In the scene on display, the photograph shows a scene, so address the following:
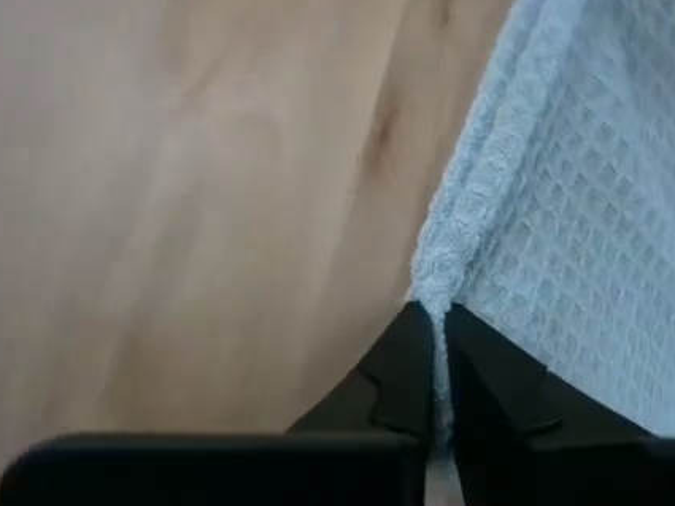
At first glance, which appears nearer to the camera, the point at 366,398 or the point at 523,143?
the point at 366,398

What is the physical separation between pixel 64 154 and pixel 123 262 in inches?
0.78

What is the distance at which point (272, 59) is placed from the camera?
0.353 feet

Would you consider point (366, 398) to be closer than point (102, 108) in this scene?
Yes

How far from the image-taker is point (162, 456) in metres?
0.036

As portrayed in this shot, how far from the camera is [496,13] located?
0.136 m

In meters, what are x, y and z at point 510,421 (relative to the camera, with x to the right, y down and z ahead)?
(0.021, 0.020, 0.060)

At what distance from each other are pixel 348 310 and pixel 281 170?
3.2 cm

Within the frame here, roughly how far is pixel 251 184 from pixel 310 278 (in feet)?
0.072

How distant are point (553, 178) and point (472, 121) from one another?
0.031 metres

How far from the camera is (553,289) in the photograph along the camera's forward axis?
0.446 feet

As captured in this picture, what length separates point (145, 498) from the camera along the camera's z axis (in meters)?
0.037

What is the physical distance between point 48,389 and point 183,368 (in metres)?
0.020

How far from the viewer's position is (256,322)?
0.332 feet

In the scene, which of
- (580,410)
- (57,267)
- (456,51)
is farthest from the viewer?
(456,51)

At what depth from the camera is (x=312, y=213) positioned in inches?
4.24

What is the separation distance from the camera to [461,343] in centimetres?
8.3

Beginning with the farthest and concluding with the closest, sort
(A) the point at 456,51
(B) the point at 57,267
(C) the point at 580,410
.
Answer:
(A) the point at 456,51 → (B) the point at 57,267 → (C) the point at 580,410

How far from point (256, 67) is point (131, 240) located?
4.3 cm

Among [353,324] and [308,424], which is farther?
[353,324]

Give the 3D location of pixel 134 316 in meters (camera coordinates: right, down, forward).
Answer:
(-0.034, 0.011, 0.092)

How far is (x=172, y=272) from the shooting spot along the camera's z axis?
9.5 cm

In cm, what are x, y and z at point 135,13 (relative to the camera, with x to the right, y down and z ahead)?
(-3.7, -4.4, 9.7)
